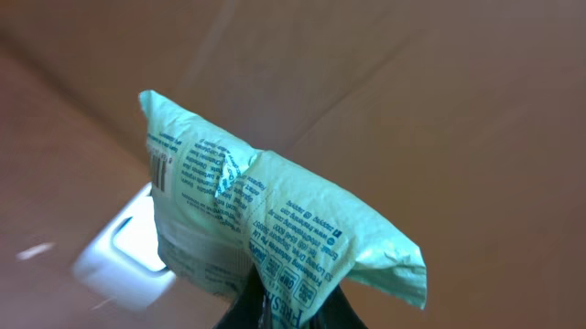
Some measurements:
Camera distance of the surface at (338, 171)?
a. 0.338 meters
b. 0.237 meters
a
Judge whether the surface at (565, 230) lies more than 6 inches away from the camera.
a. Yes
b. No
a
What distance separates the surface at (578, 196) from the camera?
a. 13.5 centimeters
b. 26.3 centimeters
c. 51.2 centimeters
b
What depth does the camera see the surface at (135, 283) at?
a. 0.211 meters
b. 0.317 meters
b
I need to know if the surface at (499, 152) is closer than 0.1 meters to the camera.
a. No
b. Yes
a
